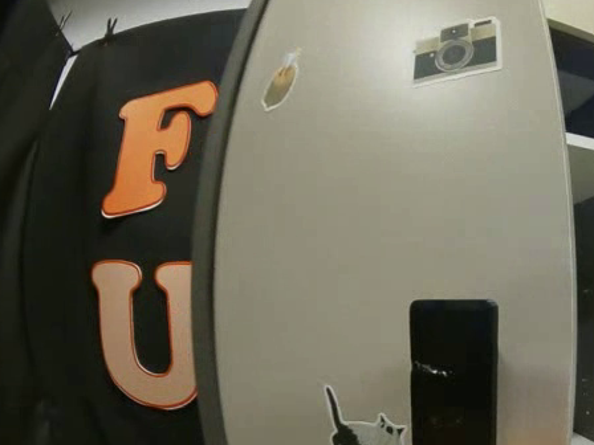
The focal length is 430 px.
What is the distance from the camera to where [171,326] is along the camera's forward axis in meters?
0.50

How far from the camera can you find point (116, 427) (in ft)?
1.56

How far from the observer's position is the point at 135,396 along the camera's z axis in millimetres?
486

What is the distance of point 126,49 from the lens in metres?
0.57

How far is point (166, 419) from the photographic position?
483 mm
